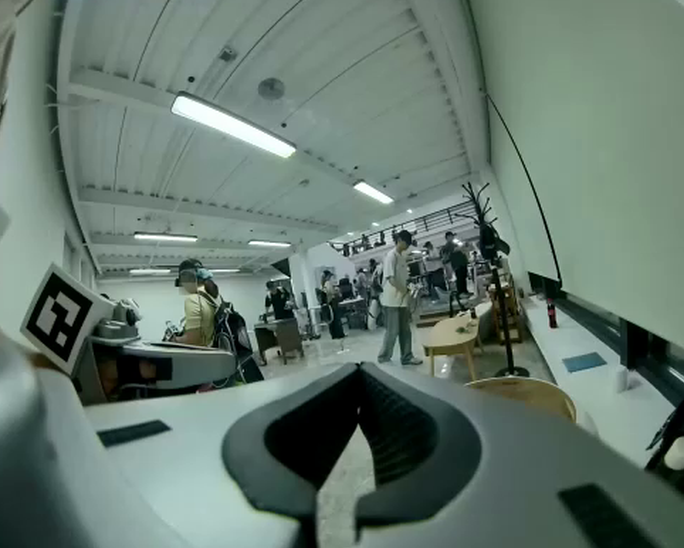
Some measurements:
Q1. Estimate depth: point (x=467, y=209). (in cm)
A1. Roughly 439.0 cm.

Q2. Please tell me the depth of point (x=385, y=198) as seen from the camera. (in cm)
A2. Roughly 368.1 cm.

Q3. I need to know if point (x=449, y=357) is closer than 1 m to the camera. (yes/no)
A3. No.

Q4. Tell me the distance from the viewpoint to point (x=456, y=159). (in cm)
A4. Roughly 318.3 cm.

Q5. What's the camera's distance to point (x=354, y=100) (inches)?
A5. Roughly 70.8 in.

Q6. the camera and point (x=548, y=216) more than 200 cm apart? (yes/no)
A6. No.

